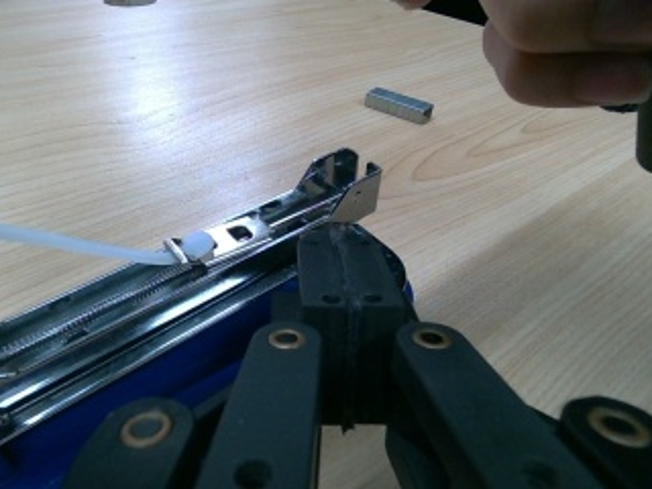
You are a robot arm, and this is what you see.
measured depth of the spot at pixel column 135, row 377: 77 mm
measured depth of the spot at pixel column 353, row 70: 301 mm
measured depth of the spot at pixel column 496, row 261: 160 mm
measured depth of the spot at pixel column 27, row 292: 127 mm
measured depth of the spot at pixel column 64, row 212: 158 mm
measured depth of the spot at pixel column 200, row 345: 84 mm
